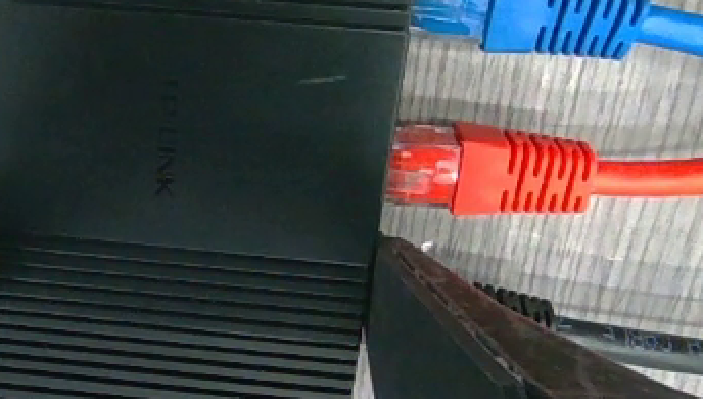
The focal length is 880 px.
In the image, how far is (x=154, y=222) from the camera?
0.135 meters

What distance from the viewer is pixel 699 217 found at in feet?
0.573

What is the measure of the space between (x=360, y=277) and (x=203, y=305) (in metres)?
0.026

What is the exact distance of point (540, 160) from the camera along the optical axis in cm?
14.8

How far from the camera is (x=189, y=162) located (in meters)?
0.131

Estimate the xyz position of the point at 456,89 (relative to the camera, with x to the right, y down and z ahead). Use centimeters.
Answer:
(1.7, -1.9, 15.9)

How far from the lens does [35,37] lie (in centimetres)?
12.0

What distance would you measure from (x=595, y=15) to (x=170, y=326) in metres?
0.080

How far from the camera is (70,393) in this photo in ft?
0.489

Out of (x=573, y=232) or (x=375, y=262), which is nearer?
(x=375, y=262)

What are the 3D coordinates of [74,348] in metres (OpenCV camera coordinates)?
(-0.047, 0.025, 0.145)

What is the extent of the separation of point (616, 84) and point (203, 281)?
0.257 ft

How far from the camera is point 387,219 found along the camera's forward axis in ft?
0.556

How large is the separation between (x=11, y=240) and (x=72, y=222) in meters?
0.011

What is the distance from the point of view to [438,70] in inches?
6.18

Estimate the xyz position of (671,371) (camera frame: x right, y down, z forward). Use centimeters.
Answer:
(5.5, 3.0, 17.3)

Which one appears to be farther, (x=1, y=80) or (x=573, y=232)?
(x=573, y=232)

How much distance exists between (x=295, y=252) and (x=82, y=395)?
0.046 metres

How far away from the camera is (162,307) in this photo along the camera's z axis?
0.467ft
